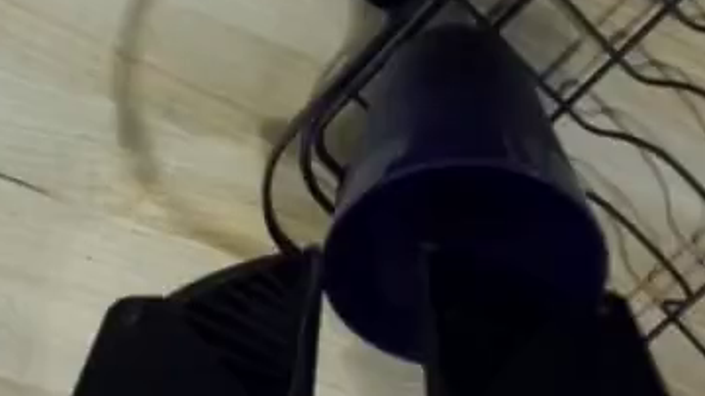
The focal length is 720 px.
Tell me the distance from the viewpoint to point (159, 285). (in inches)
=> 12.3 inches.
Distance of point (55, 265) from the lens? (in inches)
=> 12.1 inches.
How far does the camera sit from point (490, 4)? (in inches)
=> 11.4 inches.
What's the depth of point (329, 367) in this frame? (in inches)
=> 13.1 inches.
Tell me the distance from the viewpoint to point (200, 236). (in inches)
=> 12.2 inches.
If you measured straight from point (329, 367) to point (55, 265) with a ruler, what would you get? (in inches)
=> 5.1 inches.
